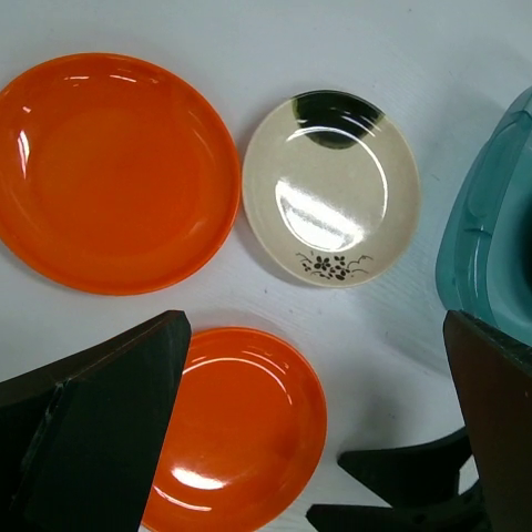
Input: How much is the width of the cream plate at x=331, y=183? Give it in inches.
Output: Just about 5.8 in.
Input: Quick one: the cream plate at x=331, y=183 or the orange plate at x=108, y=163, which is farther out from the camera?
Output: The farther one is the cream plate.
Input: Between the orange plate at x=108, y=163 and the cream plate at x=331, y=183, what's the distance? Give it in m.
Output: It comes to 0.158 m.
